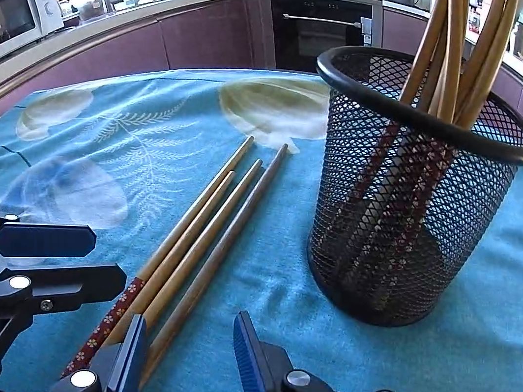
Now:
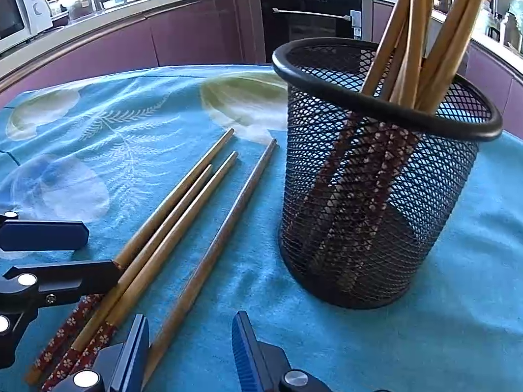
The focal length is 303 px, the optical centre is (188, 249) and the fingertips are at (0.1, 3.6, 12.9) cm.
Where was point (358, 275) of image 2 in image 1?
[392, 293]
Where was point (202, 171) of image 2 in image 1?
[223, 178]
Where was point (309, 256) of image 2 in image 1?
[343, 272]
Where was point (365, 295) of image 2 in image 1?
[396, 313]
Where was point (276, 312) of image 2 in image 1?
[306, 329]
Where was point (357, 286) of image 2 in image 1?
[389, 304]
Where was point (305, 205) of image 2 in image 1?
[338, 218]
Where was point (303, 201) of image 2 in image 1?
[336, 215]
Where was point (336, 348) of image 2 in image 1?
[367, 366]
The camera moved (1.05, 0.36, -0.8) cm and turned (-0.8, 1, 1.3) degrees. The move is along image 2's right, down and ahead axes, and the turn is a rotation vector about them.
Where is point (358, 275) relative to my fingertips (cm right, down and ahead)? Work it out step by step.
Same point in image 1: (392, 293)
Lens distortion: too large to triangulate
Depth by eye ≈ 11.2 cm
Right of the camera ≈ 7.1 cm
Down from the camera ≈ 1.1 cm
From the fingertips = (right, down, depth) − fingertips = (7.1, 1.1, 11.2) − (0.1, 3.6, 12.9) = (7.0, -2.5, -1.7) cm
Between the fingers? no
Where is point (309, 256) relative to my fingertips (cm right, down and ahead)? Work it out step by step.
Same point in image 1: (343, 272)
Lens distortion: too large to triangulate
Depth by eye ≈ 12.6 cm
Right of the camera ≈ 5.3 cm
Down from the camera ≈ 0.3 cm
From the fingertips = (right, down, depth) − fingertips = (5.3, 0.3, 12.6) − (0.1, 3.6, 12.9) = (5.2, -3.3, -0.3) cm
Between the fingers? no
